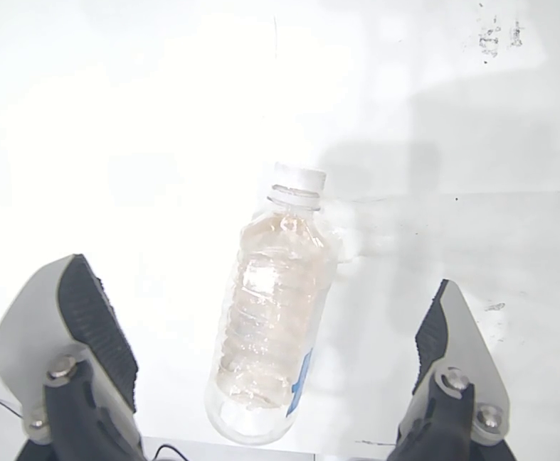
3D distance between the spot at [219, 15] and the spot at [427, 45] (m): 0.124
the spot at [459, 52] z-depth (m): 0.205
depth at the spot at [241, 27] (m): 0.215
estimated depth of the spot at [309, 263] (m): 0.203
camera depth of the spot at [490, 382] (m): 0.088
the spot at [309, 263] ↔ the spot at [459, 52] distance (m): 0.149
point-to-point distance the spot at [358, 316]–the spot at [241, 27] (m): 0.206
